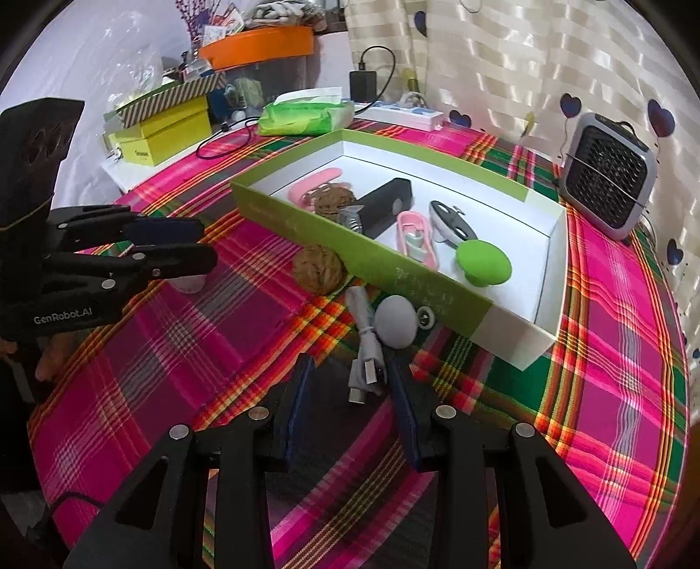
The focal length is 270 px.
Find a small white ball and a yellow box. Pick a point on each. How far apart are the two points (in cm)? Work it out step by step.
Small white ball: pixel (394, 317), depth ≈ 12.4 cm
Yellow box: pixel (156, 139), depth ≈ 33.4 cm
Gap across the image ≈ 46.9 cm
Depth gap = 33.4 - 12.4 = 21.0 cm
Total distance = √(gap across the image² + depth gap²) = √(46.9² + 21.0²) = 51.4 cm
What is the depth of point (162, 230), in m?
0.145
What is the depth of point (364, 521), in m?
0.083
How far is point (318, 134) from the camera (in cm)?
33.3
